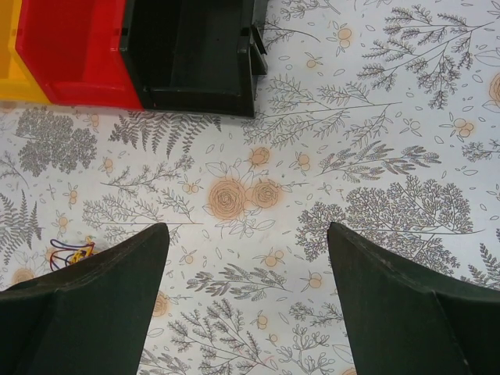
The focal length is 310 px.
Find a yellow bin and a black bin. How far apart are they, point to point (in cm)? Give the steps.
Yellow bin: pixel (18, 83), depth ≈ 34.1 cm
Black bin: pixel (191, 52), depth ≈ 33.8 cm
Offset across the image ≈ 19.9 cm
Depth offset = 34.1 − 33.8 = 0.3 cm
Distance = √(offset across the image² + depth offset²) = √(19.9² + 0.3²) = 19.9 cm
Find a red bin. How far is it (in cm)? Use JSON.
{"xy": [68, 38], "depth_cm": 34.7}
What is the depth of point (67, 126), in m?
0.379
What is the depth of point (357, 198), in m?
0.291
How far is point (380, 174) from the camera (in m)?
0.287
